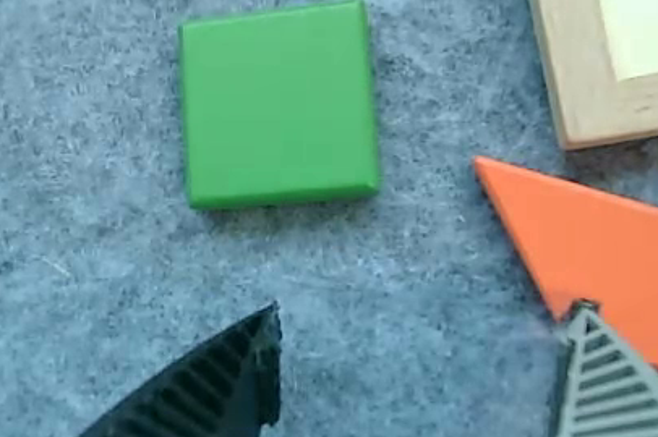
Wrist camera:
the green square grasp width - 34 mm.
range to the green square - 129 mm.
